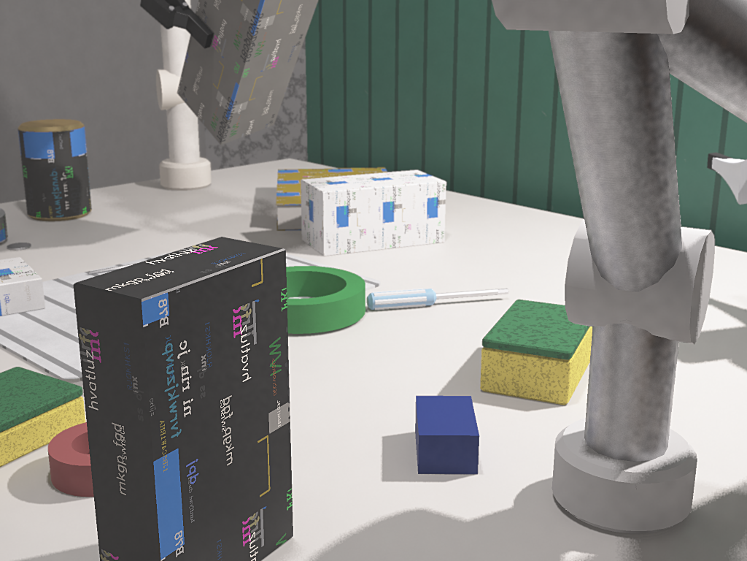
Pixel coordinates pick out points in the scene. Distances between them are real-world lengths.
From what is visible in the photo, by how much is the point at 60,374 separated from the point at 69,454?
0.527 feet

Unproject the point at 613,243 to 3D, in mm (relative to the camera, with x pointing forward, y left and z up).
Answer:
(429, -108, 17)

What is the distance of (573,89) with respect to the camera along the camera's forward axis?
0.367 m

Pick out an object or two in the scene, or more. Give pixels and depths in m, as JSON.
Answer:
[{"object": "can", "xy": [55, 169], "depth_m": 1.088}, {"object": "sponge", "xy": [535, 353], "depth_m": 0.627}]

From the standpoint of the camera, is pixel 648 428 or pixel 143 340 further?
pixel 648 428

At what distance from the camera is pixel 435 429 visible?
542 millimetres

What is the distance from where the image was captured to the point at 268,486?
17.91 inches

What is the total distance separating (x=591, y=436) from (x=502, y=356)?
0.479ft

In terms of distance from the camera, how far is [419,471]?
0.542 m

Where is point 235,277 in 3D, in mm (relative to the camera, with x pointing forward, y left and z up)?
(408, 60, 1)

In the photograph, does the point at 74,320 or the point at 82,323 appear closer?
the point at 82,323

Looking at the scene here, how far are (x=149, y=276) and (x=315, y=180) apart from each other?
625mm

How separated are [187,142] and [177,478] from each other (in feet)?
3.032

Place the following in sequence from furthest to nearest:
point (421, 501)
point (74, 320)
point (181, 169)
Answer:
point (181, 169)
point (74, 320)
point (421, 501)

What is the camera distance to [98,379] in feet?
1.283

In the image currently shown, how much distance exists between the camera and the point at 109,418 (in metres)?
0.393

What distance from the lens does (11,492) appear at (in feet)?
1.712

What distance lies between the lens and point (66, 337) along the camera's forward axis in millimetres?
741
